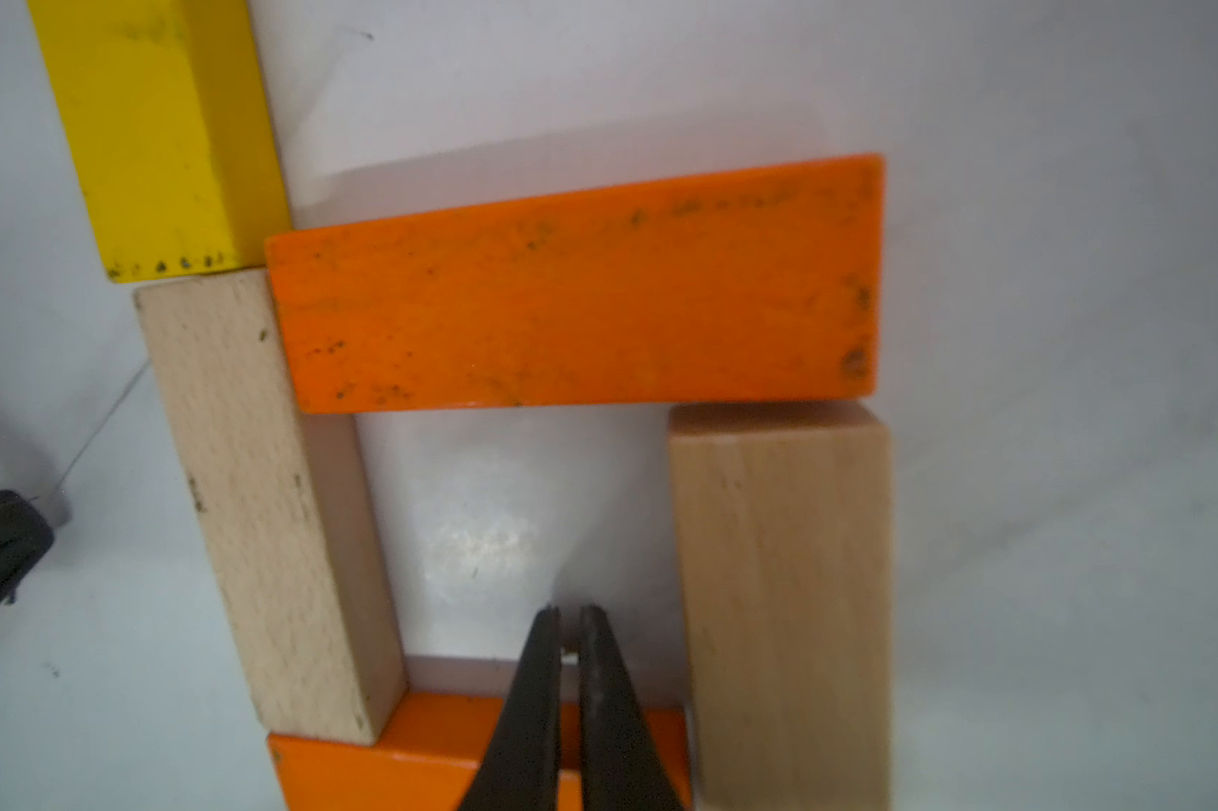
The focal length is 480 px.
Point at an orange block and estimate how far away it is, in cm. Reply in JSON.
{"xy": [689, 289], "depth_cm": 6.7}
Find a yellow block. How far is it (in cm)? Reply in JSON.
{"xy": [141, 19], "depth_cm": 7.3}
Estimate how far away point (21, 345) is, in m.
0.113
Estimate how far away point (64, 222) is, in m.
0.103
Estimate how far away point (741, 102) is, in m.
0.072
